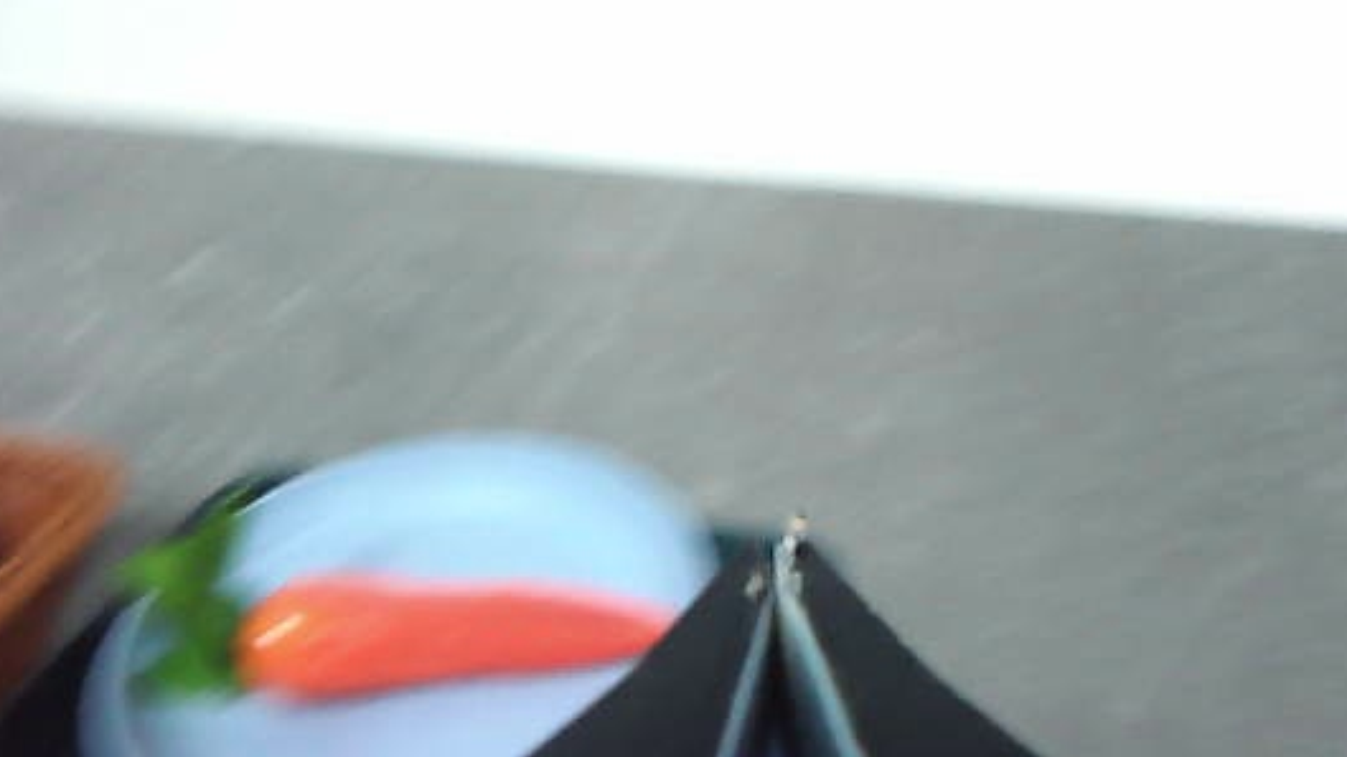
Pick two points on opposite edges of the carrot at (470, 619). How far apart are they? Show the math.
Real size: about 13.2 cm
Endpoints: (234, 646), (636, 601)
Size in the image = sqrt((636 - 234)^2 + (646 - 601)^2) = 405 px
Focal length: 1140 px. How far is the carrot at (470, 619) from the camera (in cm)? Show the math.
Depth = focal length * real size / size in the image = 1140 * 13.2 / 405 = 37.2 cm
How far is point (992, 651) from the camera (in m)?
0.433
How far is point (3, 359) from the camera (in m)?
0.581
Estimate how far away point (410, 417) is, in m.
0.551
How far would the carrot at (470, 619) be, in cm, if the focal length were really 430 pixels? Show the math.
Depth = focal length * real size / size in the image = 430 * 13.2 / 405 = 14.0 cm
